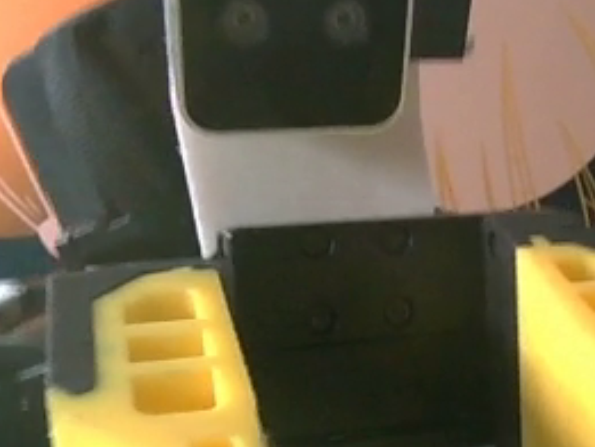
camera-to-surface at x=338, y=411 distance (millimetres): 179
direct distance the surface at x=338, y=411–the surface at x=311, y=302 (millimetres): 23
the surface at x=477, y=58–the surface at x=279, y=231 distance (millimetres): 623
3D distance between the surface at x=411, y=213 and the surface at x=265, y=160 (millimetres): 31
camera depth of the surface at x=279, y=231 (millimetres): 174
larger camera distance the surface at x=265, y=135 or the surface at x=477, y=58: surface at x=477, y=58
distance camera to the surface at x=311, y=302 (millimetres): 176
